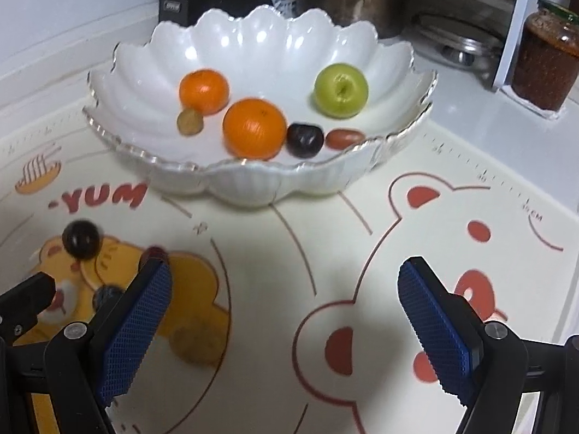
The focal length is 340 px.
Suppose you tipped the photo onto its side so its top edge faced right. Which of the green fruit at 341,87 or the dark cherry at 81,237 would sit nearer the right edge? the green fruit
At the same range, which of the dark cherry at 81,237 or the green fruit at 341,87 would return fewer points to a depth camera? the dark cherry
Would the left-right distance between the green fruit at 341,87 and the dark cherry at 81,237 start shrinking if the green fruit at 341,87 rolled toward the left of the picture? yes
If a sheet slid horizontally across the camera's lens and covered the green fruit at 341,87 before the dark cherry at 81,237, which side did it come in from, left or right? right
